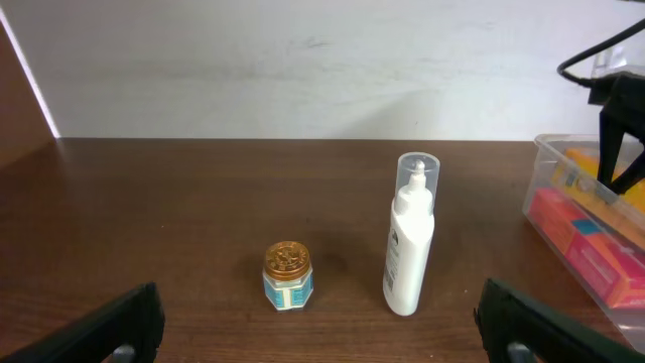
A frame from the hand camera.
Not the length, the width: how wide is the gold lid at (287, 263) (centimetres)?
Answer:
~3.8 centimetres
